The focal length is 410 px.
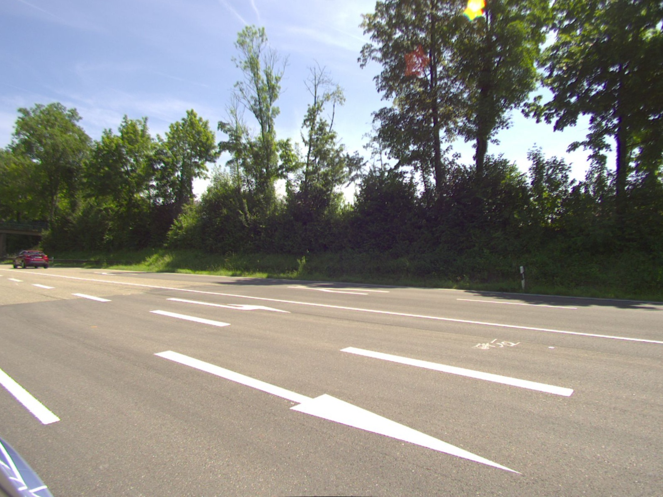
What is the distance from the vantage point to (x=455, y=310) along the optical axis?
971cm

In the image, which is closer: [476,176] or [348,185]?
[476,176]

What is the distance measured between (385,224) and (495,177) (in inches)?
255

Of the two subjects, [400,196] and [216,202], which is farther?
[216,202]

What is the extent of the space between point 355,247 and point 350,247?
1.02ft

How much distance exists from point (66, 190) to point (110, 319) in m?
58.3

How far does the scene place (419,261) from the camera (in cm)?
2124

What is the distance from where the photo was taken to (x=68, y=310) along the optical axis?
10460 millimetres

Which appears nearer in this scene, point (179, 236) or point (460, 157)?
point (460, 157)

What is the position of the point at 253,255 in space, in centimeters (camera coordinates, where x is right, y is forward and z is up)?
(-558, 2956, -47)

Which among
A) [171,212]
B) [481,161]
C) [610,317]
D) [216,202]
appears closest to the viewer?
[610,317]

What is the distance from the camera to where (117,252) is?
4549 centimetres

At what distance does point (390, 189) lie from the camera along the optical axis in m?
24.3

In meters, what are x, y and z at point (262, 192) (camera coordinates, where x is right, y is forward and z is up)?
(-5.37, 32.19, 4.20)

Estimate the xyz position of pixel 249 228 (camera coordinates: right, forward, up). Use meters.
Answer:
(-6.17, 31.12, 1.46)

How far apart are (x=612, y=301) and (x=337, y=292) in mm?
8155

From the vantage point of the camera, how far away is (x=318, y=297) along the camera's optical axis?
12.5m

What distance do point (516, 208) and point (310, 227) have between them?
1245 cm

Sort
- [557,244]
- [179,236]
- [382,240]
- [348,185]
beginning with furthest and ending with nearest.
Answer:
[179,236] → [348,185] → [382,240] → [557,244]

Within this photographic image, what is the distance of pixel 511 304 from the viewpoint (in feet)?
34.9

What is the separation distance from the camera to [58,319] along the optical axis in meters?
9.13

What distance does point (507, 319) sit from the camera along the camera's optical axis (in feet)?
27.6

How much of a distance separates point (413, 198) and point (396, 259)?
4.34m
